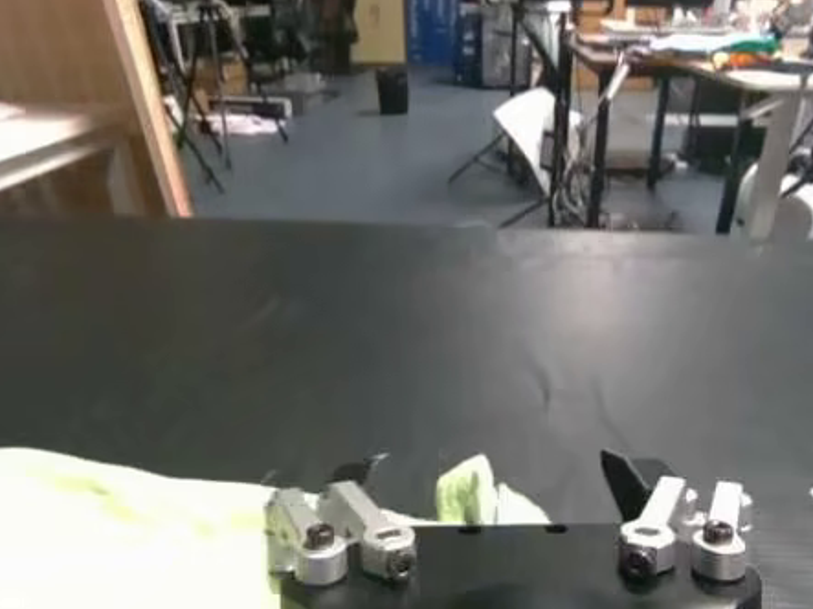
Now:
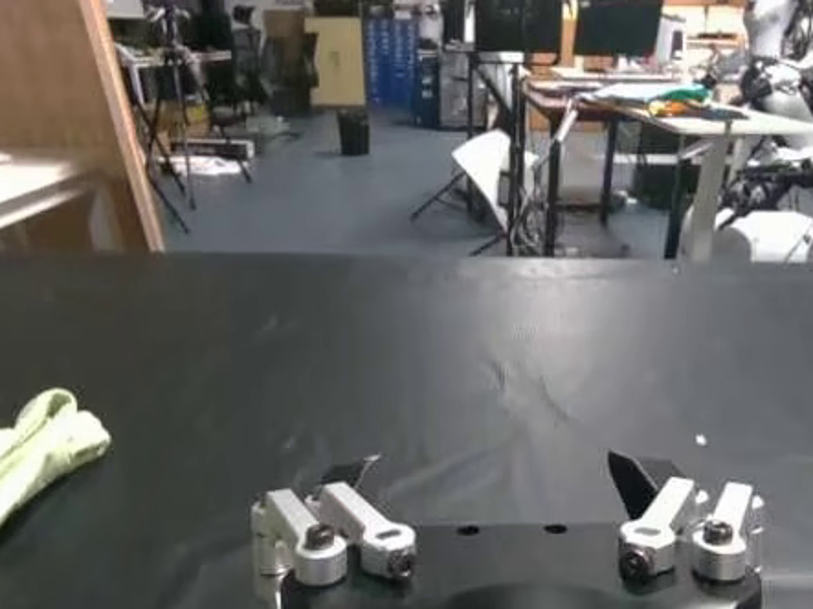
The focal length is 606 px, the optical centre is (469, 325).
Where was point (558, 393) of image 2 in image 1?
[620, 413]
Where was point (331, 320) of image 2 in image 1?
[340, 304]
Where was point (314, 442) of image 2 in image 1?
[303, 475]
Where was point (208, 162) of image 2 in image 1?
[245, 120]
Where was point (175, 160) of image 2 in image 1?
[211, 118]
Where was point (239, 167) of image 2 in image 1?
[276, 126]
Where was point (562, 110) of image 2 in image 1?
[612, 66]
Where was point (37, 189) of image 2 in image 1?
[46, 146]
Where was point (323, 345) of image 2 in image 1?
[328, 338]
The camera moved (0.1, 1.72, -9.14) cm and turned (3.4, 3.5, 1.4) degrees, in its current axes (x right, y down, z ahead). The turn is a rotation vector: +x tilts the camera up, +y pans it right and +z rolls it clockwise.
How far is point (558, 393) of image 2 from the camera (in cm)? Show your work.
Match in image 1: (620, 413)
Lens distortion: small
Without the rotation = (620, 413) rotated by (-3.4, -3.5, -1.4) degrees = (585, 445)
Disparity in y = 445 - 393 = 52 px
Pixels from centre = 445 - 325 = 120 px
Depth = (focal length × move down - pixels from centre × move ahead) / disparity = (606 × 1.72 - 120 × (-9.14)) / 52 = (1042.32 - (-1096.8)) / 52 = 2139.12 / 52 = 41.1 cm
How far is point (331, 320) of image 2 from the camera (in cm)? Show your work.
Match in image 1: (340, 304)
Lens distortion: small
Without the rotation = (340, 304) rotated by (-3.4, -3.5, -1.4) degrees = (301, 344)
Disparity in x = 301 - 331 = -30 px
Pixels from centre = 301 - 469 = -168 px
Depth = (focal length × move right - pixels from centre × move ahead) / disparity = (606 × 0.1 - (-168) × (-9.14)) / (-30) = (60.6 - 1535.52) / (-30) = -1474.92 / (-30) = 49.2 cm
